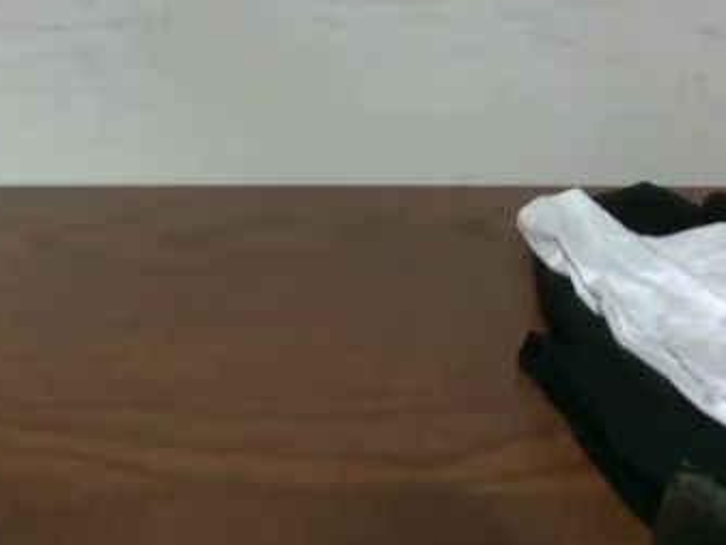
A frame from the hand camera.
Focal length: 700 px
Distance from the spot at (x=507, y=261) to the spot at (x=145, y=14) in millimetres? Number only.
338

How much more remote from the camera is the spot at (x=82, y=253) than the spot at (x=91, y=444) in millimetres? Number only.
170

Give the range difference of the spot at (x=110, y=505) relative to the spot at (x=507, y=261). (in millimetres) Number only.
-200

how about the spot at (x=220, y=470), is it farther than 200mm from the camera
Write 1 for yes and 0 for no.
1

